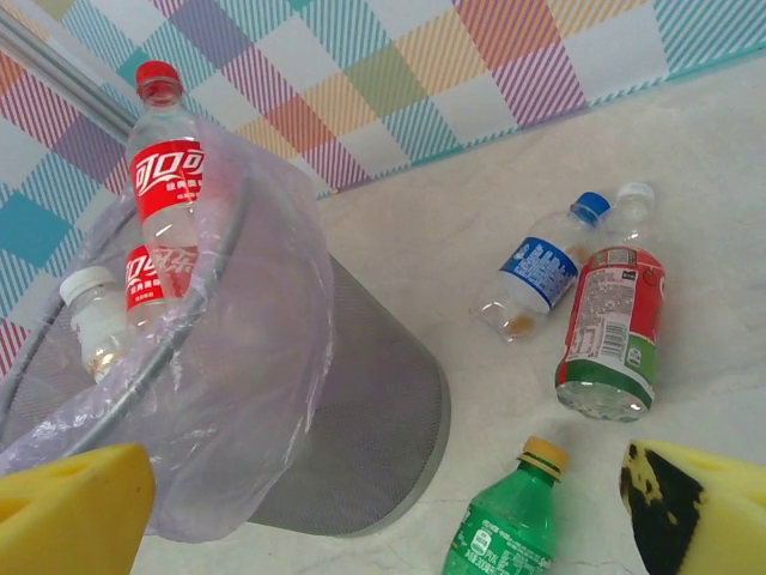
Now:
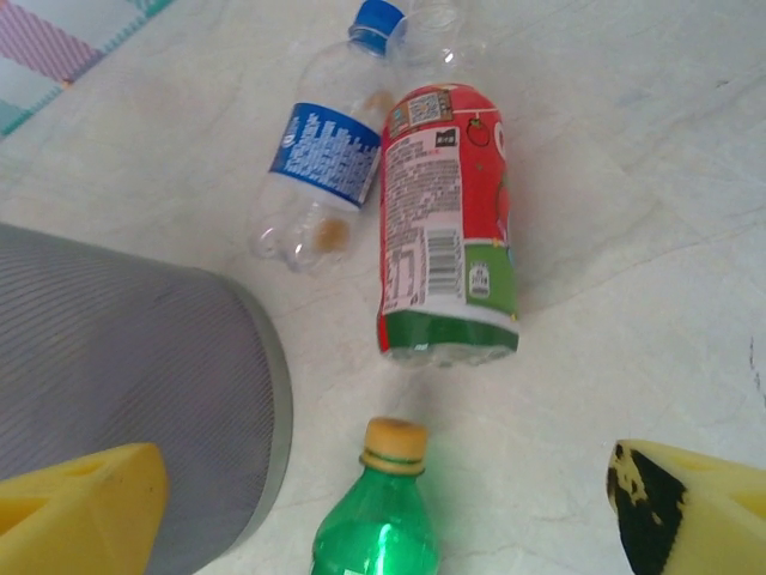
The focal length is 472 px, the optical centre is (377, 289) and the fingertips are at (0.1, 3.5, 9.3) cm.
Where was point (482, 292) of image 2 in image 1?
[635, 363]
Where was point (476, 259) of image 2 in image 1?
[635, 344]
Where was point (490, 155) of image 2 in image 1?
[654, 292]
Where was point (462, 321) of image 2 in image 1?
[620, 374]
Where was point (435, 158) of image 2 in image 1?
[619, 284]
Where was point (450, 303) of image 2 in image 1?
[614, 362]
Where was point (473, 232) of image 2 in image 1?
[636, 329]
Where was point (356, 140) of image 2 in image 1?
[562, 267]
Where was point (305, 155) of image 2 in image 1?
[529, 266]
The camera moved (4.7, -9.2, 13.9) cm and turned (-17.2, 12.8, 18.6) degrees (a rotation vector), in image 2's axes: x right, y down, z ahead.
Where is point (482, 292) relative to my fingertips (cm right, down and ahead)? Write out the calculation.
Same point in image 1: (635, 363)
Lens distortion: small
Corrected for the turn = (635, 363) rotated by (17.2, -12.8, -18.6) degrees = (503, 157)
Parallax in y = 157 − 292 = -135 px
Pixels from centre = 157 − 289 = -132 px
Depth = (focal length × move down − pixels from centre × move ahead) ÷ parallax = (472 × (-9.2) − (-132) × 13.9) ÷ (-135) = (-4342.4 − (-1834.8)) ÷ (-135) = -2507.6 ÷ (-135) = 18.6 cm
Right of the camera = (x − centre x) × depth ÷ focal length = (482 − 377) × 18.6 ÷ 472 = 4.1 cm
Down from the camera = (y − centre y) × depth ÷ focal length = (292 − 289) × 18.6 ÷ 472 = 0.1 cm
Offset = (right, down, depth) − fingertips = (4.1, 0.1, 18.6) − (0.1, 3.5, 9.3) = (4.0, -3.4, 9.3) cm
Between the fingers? no
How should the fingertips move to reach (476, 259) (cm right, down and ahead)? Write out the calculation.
Same point in image 1: (635, 344)
Lens distortion: small
Corrected for the turn = (635, 344) rotated by (17.2, -12.8, -18.6) degrees = (500, 140)
Parallax in y = 140 − 259 = -119 px
Pixels from centre = 140 − 289 = -149 px
Depth = (focal length × move down − pixels from centre × move ahead) ÷ parallax = (472 × (-9.2) − (-149) × 13.9) ÷ (-119) = (-4342.4 − (-2071.1)) ÷ (-119) = -2271.3 ÷ (-119) = 19.1 cm
Right of the camera = (x − centre x) × depth ÷ focal length = (476 − 377) × 19.1 ÷ 472 = 4.0 cm
Down from the camera = (y − centre y) × depth ÷ focal length = (259 − 289) × 19.1 ÷ 472 = -1.2 cm
Offset = (right, down, depth) − fingertips = (4.0, -1.2, 19.1) − (0.1, 3.5, 9.3) = (3.9, -4.7, 9.8) cm
Between the fingers? no
